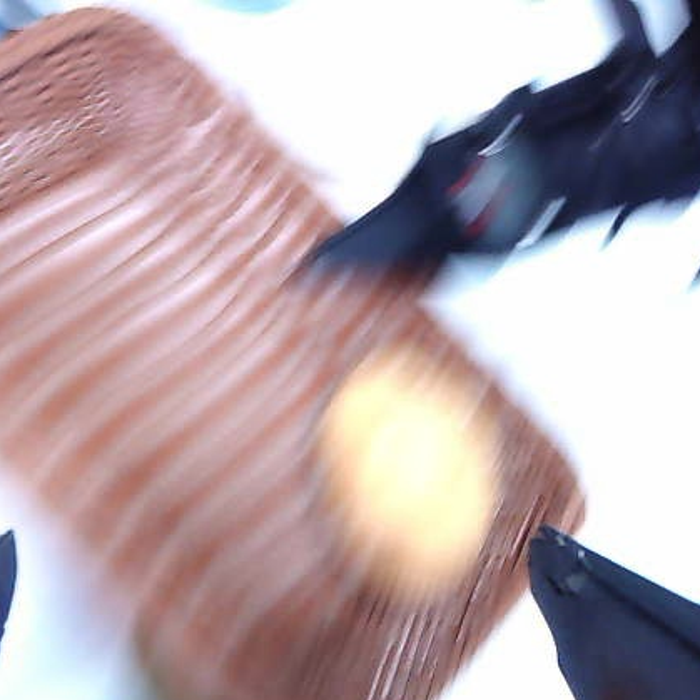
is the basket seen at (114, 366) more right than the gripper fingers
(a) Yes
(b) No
(b) No
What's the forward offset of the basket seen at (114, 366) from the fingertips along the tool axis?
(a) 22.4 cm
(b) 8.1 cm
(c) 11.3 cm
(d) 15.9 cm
(a) 22.4 cm
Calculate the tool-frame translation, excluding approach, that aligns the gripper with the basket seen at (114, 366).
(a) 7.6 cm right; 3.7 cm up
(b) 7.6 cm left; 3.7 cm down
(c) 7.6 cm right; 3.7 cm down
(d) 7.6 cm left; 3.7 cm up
(b) 7.6 cm left; 3.7 cm down
